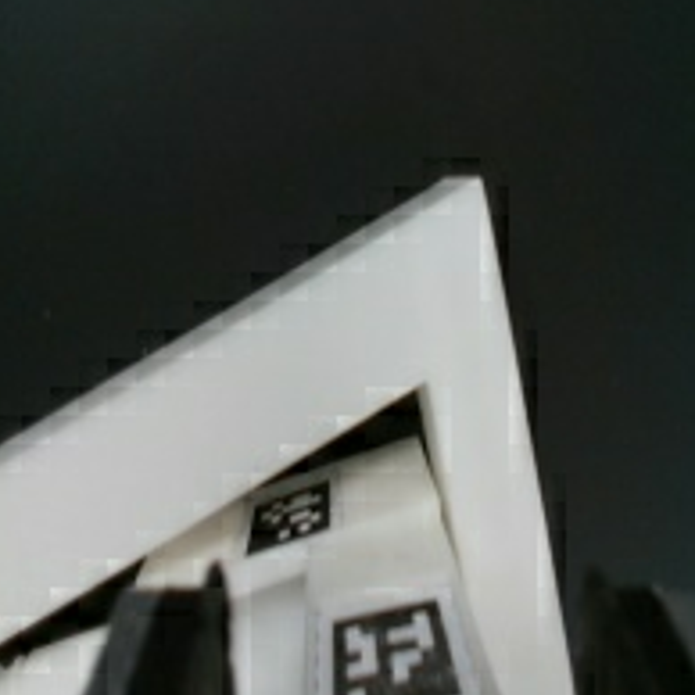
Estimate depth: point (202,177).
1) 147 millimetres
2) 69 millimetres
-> 1
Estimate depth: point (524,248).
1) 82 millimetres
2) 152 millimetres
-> 2
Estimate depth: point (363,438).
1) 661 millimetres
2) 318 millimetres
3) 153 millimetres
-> 3
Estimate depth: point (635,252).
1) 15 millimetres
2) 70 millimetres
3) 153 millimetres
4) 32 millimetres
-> 3
